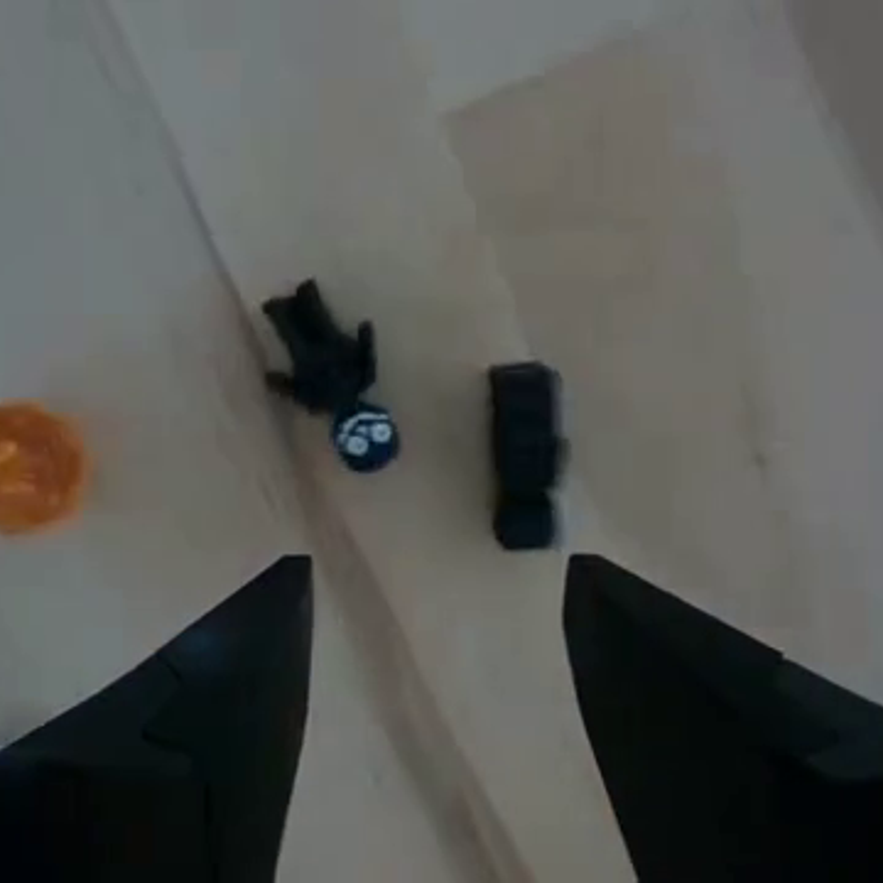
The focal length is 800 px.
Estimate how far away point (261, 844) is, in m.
0.076
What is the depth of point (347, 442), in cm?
14.1
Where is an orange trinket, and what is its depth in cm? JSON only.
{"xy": [15, 462], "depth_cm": 14.0}
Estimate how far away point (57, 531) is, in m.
0.145
